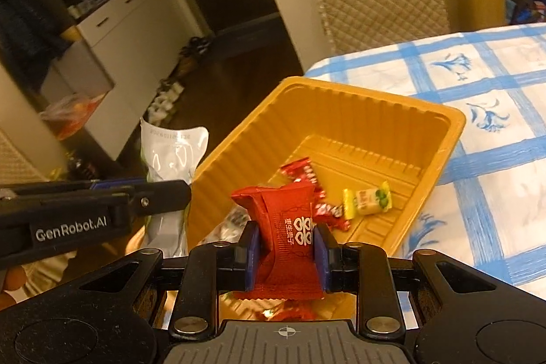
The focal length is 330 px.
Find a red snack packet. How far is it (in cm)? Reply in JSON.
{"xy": [281, 211], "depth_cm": 14.2}
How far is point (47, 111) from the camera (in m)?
1.671
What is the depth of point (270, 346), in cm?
5.2
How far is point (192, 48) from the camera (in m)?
2.725
